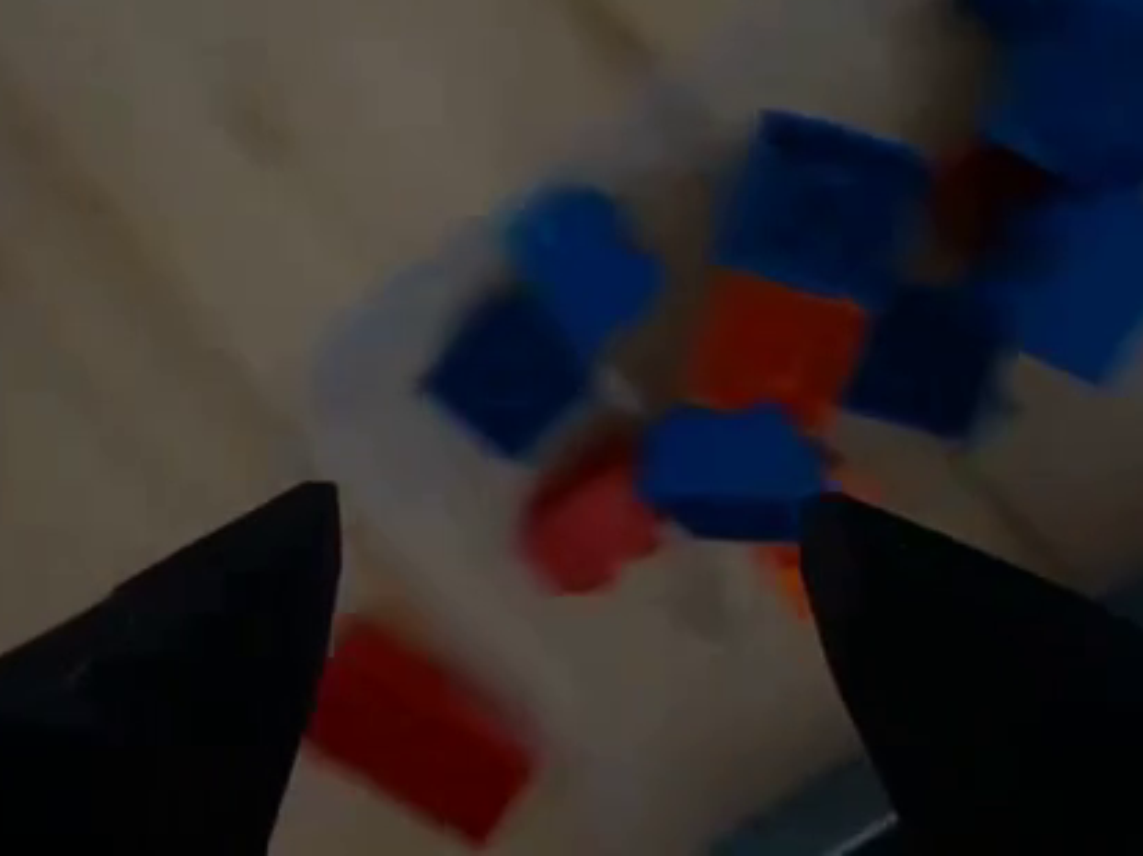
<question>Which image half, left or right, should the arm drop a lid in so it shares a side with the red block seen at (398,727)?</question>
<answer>left</answer>
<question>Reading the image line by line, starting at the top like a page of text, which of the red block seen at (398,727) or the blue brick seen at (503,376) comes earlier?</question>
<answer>the blue brick</answer>
